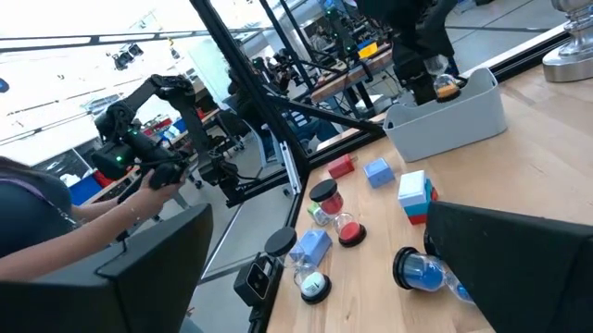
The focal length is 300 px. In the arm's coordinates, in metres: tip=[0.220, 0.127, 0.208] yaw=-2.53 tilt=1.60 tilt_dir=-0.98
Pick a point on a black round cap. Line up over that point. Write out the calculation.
Black round cap: at (281, 241)
Going straight down, the gripper lands: below the image
Error right in the image ~ -0.109 m
Error up in the image ~ 0.235 m
Image right, in the arm's axes = (cos(yaw), sin(yaw)) = (cos(-2.53), sin(-2.53)) = (-0.819, -0.574)
Image up, in the arm's axes = (-sin(yaw), cos(yaw)) = (0.574, -0.819)
Move = error right * image right + error up * image up = -0.109 * (-0.819, -0.574) + 0.235 * (0.574, -0.819) = (0.224, -0.130) m
Target = tip + move = (0.220, 0.127) + (0.224, -0.130) = (0.444, -0.003) m
Length of the move = sqrt(0.224**2 + (-0.130)**2) = 0.259 m
Lined up before moving (within 0.02 m)? 0.259 >= 0.02, so no
